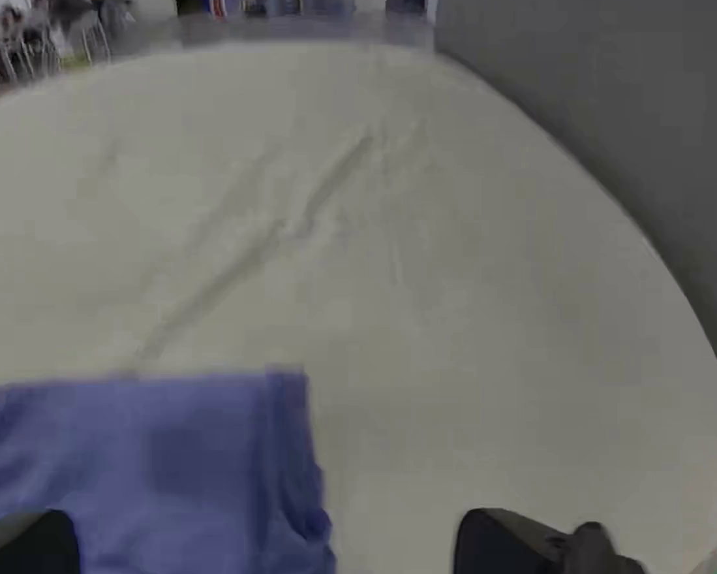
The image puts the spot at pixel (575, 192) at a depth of 595 mm.
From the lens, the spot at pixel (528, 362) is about 331 mm away.
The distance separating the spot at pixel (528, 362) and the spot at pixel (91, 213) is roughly 524 mm.
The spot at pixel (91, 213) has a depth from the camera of 382 mm.
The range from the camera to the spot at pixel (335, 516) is 215 mm.
